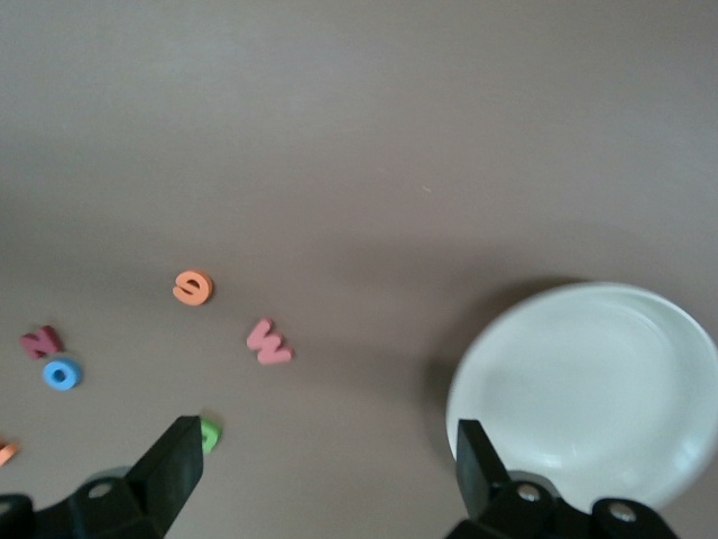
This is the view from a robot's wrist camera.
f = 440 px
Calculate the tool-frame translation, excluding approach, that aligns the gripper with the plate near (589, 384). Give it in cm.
It's 18.6 cm right and 4.6 cm down in the gripper's frame.
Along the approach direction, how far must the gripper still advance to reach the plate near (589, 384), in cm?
Looks like 16.0 cm.
